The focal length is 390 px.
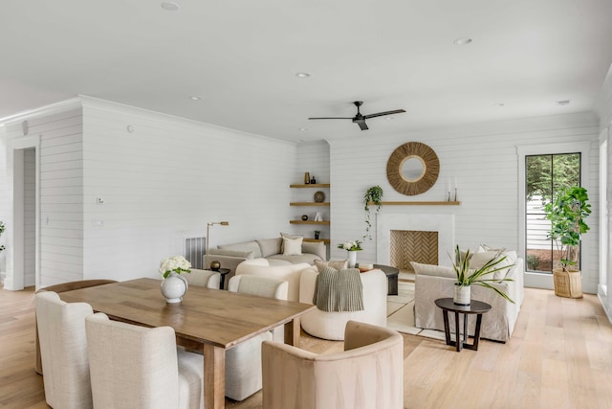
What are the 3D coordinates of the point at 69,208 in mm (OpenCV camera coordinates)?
(-3145, 51, 5234)

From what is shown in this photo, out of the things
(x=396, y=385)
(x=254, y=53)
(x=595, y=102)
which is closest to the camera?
(x=396, y=385)

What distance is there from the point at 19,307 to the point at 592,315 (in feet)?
24.0

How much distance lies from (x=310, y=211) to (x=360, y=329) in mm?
6750

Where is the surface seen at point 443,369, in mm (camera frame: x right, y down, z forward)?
(1150, 1378, 3301)

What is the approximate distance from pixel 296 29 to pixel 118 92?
9.18ft

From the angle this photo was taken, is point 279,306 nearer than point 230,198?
Yes

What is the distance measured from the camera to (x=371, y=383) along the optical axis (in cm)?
176

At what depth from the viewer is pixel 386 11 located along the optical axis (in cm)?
282

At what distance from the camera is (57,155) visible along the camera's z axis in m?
5.38

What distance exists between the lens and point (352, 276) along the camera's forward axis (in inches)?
149

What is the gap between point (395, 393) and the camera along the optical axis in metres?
1.86

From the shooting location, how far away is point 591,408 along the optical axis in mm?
2688

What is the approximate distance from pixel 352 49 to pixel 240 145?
442cm

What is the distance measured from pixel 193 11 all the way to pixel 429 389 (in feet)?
10.7

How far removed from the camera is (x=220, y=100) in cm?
521

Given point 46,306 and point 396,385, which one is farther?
point 46,306

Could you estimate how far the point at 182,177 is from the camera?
21.1 feet

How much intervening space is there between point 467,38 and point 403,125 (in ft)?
11.9

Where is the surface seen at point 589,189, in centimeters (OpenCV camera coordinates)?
(426, -23, 592)

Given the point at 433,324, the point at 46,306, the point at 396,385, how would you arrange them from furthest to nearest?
1. the point at 433,324
2. the point at 46,306
3. the point at 396,385

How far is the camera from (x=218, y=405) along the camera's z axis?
2.10 meters

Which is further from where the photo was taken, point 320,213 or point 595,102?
point 320,213
